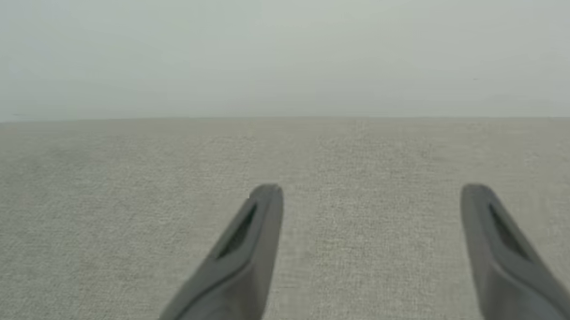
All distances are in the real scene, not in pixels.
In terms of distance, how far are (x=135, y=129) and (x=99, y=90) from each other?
0.261 metres

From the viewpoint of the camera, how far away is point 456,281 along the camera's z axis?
271mm

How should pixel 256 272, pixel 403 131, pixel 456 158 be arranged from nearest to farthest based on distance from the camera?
pixel 256 272 → pixel 456 158 → pixel 403 131

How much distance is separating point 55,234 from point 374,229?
0.243m

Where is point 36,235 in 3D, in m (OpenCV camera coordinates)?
(-0.188, 0.058, 0.385)

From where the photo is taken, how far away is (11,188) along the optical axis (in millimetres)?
455

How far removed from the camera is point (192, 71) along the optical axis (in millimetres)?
708

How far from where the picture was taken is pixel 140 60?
0.721 meters

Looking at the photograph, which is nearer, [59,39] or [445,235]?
[445,235]

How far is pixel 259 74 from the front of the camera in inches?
26.91

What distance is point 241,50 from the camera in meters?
0.671

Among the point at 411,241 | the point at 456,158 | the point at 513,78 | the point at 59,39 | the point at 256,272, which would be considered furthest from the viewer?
the point at 59,39

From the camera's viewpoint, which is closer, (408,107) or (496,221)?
(496,221)

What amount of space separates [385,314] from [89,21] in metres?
0.629

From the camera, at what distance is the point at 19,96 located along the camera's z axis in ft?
2.682

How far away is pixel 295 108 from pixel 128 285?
1.398 ft

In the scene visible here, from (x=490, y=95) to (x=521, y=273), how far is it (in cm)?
59.9

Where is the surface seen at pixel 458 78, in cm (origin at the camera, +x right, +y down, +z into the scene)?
(24.0, -11.6, 60.9)

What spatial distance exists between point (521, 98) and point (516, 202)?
338 mm

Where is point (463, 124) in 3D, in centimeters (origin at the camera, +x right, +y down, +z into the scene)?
(18.3, -3.7, 45.0)

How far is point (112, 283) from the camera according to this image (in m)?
0.324

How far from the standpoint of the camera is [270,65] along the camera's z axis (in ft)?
2.202

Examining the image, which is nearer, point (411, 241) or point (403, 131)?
point (411, 241)
